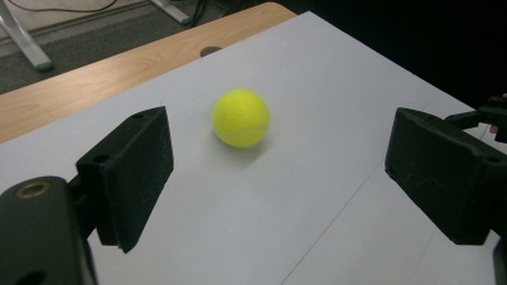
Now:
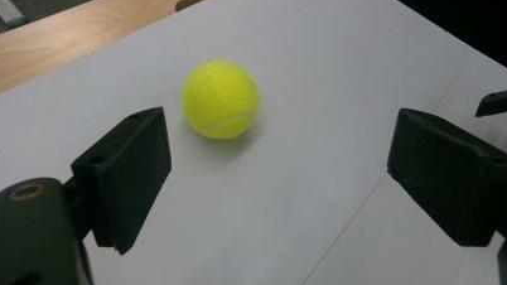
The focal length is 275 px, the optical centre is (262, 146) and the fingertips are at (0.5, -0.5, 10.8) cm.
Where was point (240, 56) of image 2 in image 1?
[253, 89]
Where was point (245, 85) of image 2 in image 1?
[261, 105]
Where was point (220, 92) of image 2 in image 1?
[243, 109]
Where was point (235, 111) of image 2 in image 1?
[253, 124]
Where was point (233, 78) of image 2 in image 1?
[253, 100]
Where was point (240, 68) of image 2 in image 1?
[257, 95]
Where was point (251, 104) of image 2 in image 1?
[265, 119]
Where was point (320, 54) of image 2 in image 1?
[318, 89]
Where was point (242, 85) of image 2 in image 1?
[259, 105]
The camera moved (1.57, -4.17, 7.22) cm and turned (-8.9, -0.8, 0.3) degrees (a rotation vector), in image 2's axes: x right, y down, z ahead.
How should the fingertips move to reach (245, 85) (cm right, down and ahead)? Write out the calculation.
Same point in image 1: (261, 105)
Lens distortion: small
With the camera's turn undone = (261, 105) rotated by (8.9, 0.8, -0.3) degrees = (265, 60)
Shift in y = 60 − 85 = -25 px
Pixels from centre = 60 − 146 = -86 px
Depth = (focal length × move down − pixels from centre × move ahead) / shift = (275 × (-4.17) − (-86) × 7.22) / (-25) = (-1146.75 − (-620.92)) / (-25) = -525.83 / (-25) = 21.0 cm
Right of the camera = (x − centre x) × depth / focal length = (245 − 262) × 21.0 / 275 = -1.3 cm
Down from the camera = (y − centre y) × depth / focal length = (85 − 146) × 21.0 / 275 = -4.7 cm
From the fingertips = (right, down, depth) − fingertips = (-1.3, -4.7, 21.0) − (0.5, -0.5, 10.8) = (-1.8, -4.2, 10.2) cm
Would closing now pinch that exact spot? no
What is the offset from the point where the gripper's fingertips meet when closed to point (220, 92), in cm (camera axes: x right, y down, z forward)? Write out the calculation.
Same point in image 1: (243, 109)
Lens distortion: small
With the camera's turn undone = (243, 109) rotated by (8.9, 0.8, -0.3) degrees = (246, 64)
Shift in y = 64 − 92 = -28 px
Pixels from centre = 64 − 146 = -82 px
Depth = (focal length × move down − pixels from centre × move ahead) / shift = (275 × (-4.17) − (-82) × 7.22) / (-28) = (-1146.75 − (-592.04)) / (-28) = -554.71 / (-28) = 19.8 cm
Right of the camera = (x − centre x) × depth / focal length = (220 − 262) × 19.8 / 275 = -3.0 cm
Down from the camera = (y − centre y) × depth / focal length = (92 − 146) × 19.8 / 275 = -3.9 cm
From the fingertips = (right, down, depth) − fingertips = (-3.0, -3.9, 19.8) − (0.5, -0.5, 10.8) = (-3.5, -3.4, 9.0) cm
Would closing now pinch that exact spot? no
